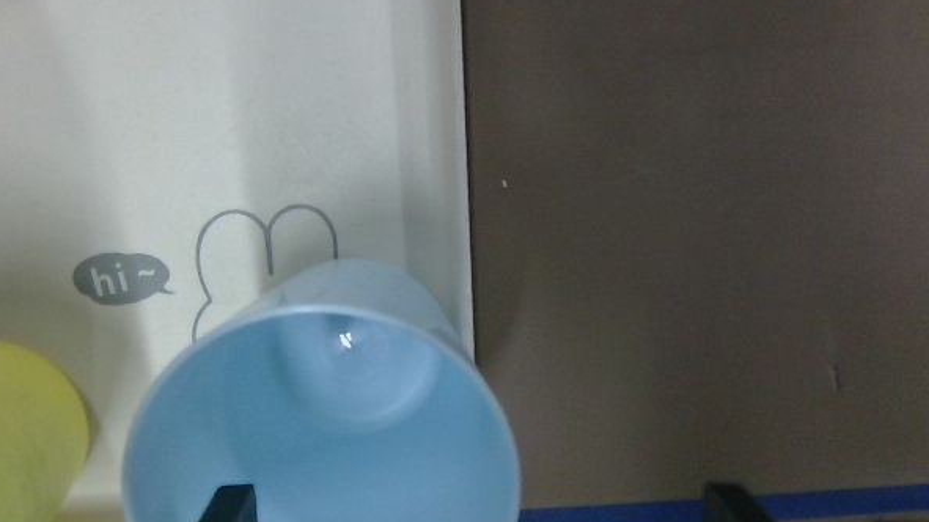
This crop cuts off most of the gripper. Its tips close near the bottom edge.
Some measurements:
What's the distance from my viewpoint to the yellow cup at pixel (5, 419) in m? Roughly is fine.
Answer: 0.19
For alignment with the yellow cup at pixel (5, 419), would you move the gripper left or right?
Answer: left
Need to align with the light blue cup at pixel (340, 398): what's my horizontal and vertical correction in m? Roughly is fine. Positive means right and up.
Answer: [-0.04, +0.00]
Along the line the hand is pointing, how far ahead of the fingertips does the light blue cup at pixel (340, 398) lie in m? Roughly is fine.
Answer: 0.06
